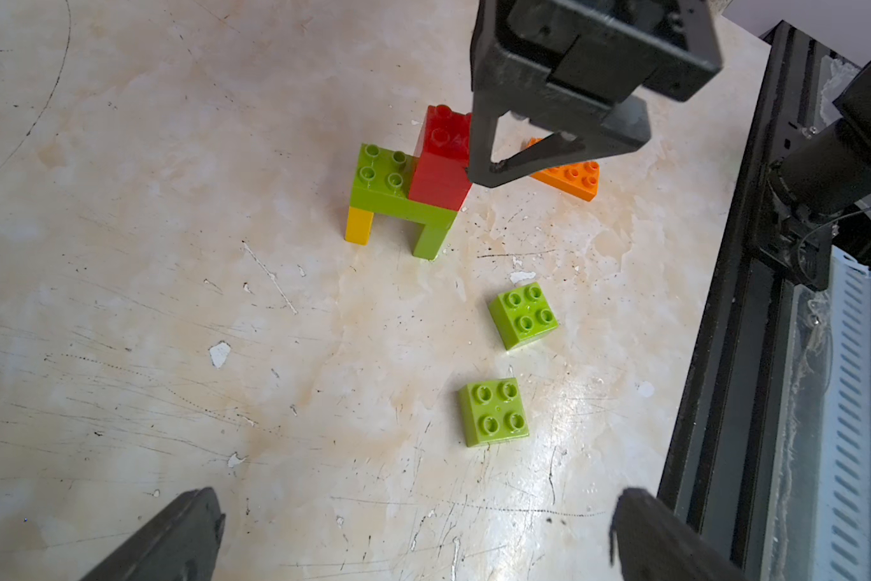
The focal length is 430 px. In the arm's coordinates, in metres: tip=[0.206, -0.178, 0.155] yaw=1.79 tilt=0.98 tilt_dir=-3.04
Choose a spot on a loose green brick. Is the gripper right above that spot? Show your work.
Loose green brick: at (523, 315)
Spot straight below the gripper: (357, 518)
Offset right in the image ≈ 0.098 m
Offset up in the image ≈ 0.107 m
Image right, in the arm's axes = (cos(yaw), sin(yaw)) = (cos(1.79), sin(1.79)) = (-0.217, 0.976)
Image up, in the arm's axes = (-sin(yaw), cos(yaw)) = (-0.976, -0.217)
Move = offset right × image right + offset up × image up = 0.098 × (-0.217, 0.976) + 0.107 × (-0.976, -0.217) = (-0.126, 0.072) m
New position = tip + move = (0.206, -0.178) + (-0.126, 0.072) = (0.080, -0.106) m
Length of the move = √((-0.126)² + 0.072²) = 0.145 m
Lined up (within 0.02 m)? 0.145 ≥ 0.02, so no
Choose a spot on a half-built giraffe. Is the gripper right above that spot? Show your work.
Half-built giraffe: at (407, 190)
Spot straight below the gripper: (357, 518)
Offset right in the image ≈ 0.015 m
Offset up in the image ≈ 0.156 m
Image right, in the arm's axes = (cos(yaw), sin(yaw)) = (cos(1.79), sin(1.79)) = (-0.217, 0.976)
Image up, in the arm's axes = (-sin(yaw), cos(yaw)) = (-0.976, -0.217)
Move = offset right × image right + offset up × image up = 0.015 × (-0.217, 0.976) + 0.156 × (-0.976, -0.217) = (-0.156, -0.019) m
New position = tip + move = (0.206, -0.178) + (-0.156, -0.019) = (0.050, -0.197) m
Length of the move = √((-0.156)² + (-0.019)²) = 0.157 m
Lined up (within 0.02 m)? 0.157 ≥ 0.02, so no
